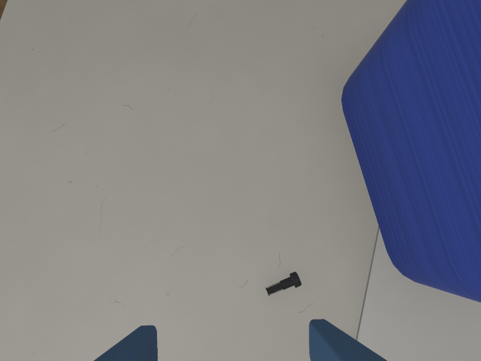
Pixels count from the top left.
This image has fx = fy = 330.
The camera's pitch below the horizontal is 82°.
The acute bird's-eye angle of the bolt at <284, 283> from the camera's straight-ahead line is 64°.
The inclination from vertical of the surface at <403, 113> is 0°.
